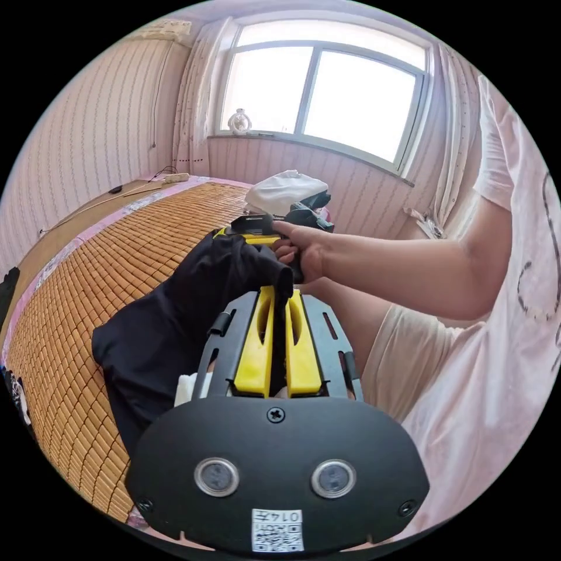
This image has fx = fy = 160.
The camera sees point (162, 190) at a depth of 0.91m.
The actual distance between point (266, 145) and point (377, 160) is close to 1.13m.
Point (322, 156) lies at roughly 1.25m from the camera.
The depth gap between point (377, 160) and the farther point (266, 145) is 0.22m.
